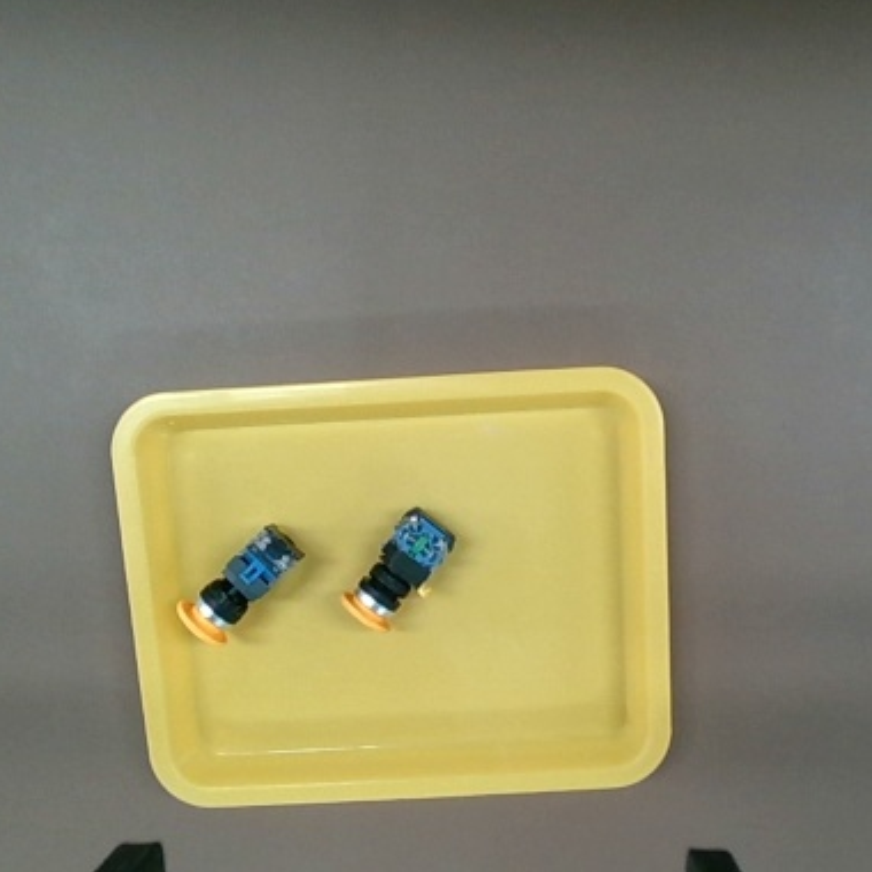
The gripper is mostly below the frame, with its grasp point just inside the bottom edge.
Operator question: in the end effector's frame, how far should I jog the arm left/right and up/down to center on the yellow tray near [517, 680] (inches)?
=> It's 1.2 inches right and 3.0 inches down in the gripper's frame.
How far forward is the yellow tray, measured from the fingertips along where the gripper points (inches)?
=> 16.3 inches in the pointing direction.
